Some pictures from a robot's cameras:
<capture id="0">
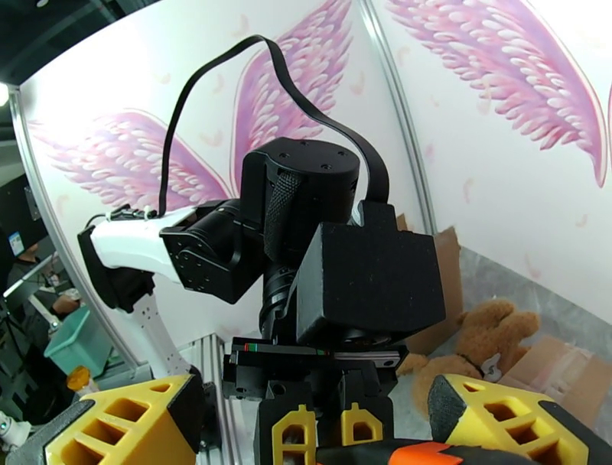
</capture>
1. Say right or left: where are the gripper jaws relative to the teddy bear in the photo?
Left
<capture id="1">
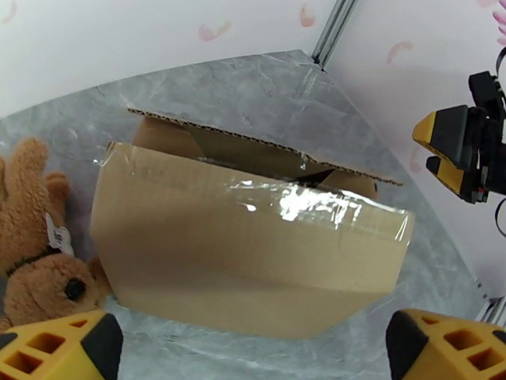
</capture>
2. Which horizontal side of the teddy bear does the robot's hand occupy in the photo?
Right
